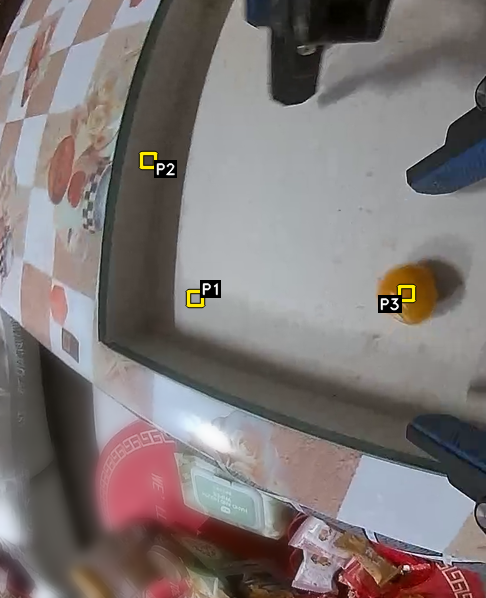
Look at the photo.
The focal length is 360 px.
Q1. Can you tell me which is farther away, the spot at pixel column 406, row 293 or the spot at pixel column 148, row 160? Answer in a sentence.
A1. The spot at pixel column 148, row 160 is the more distant one.

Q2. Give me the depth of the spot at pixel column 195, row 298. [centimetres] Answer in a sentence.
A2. The spot at pixel column 195, row 298 sits about 18.7 cm away.

